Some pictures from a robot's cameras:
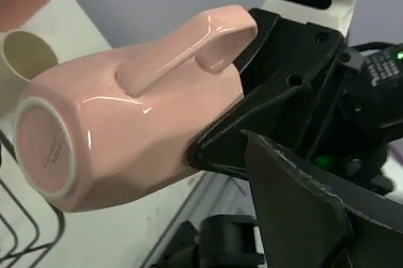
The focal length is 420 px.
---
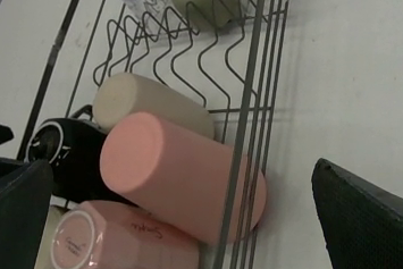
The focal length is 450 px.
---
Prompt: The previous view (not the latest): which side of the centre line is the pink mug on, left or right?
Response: Left.

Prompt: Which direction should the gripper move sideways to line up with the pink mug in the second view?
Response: Left.

